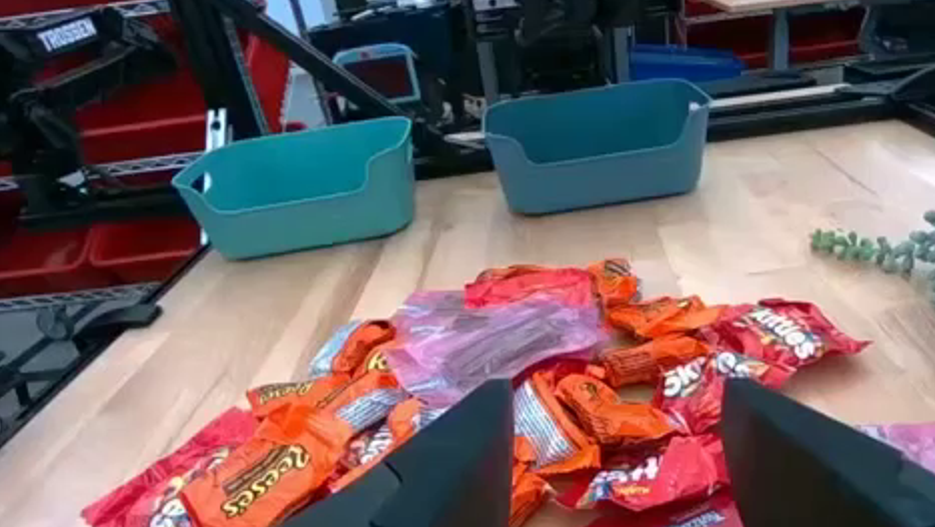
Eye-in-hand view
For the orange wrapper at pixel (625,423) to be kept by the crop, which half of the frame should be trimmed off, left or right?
left
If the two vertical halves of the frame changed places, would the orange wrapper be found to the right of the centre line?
no
